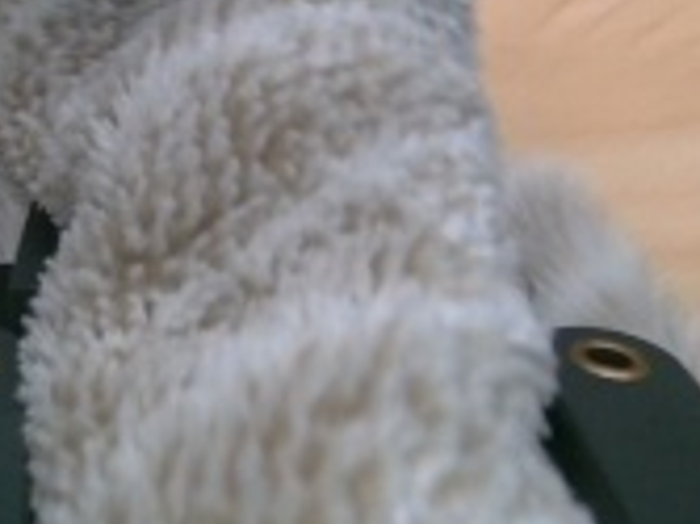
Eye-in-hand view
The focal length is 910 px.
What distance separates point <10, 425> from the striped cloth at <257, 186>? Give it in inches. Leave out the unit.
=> 1.1
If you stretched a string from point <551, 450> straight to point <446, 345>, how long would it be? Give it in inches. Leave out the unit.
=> 0.6
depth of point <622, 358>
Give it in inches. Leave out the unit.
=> 3.4
